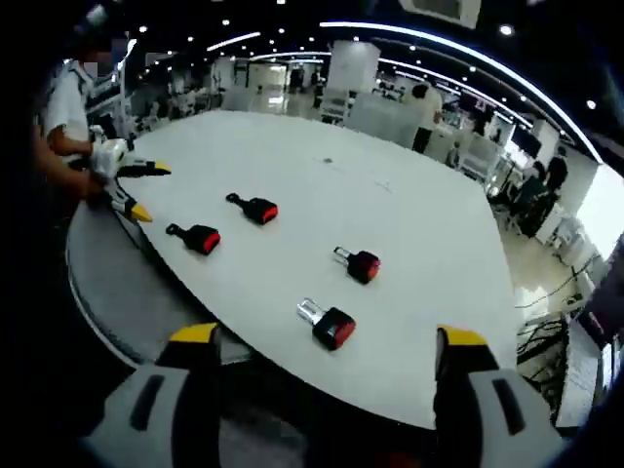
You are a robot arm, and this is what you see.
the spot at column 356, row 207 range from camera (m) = 0.452
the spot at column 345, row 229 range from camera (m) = 0.399
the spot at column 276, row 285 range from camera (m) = 0.298
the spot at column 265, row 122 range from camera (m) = 0.802
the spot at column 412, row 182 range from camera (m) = 0.589
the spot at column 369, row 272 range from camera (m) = 0.304
